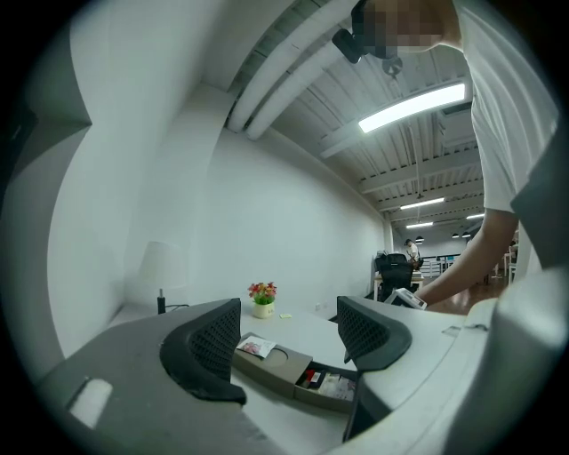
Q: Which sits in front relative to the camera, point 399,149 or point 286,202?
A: point 286,202
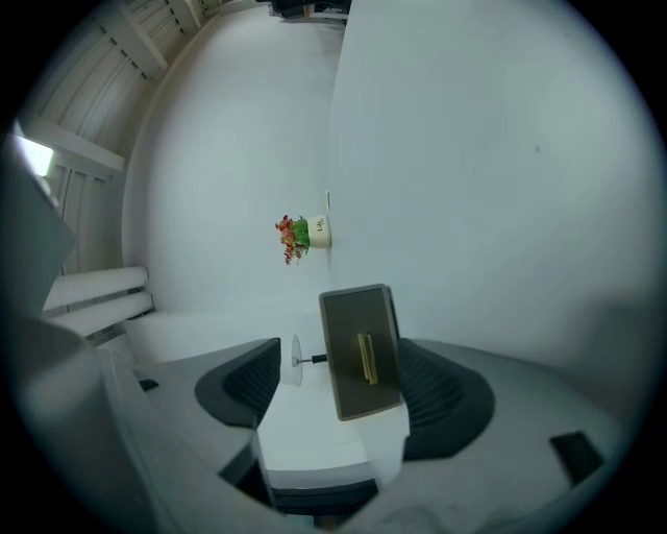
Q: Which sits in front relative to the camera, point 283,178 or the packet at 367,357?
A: the packet at 367,357
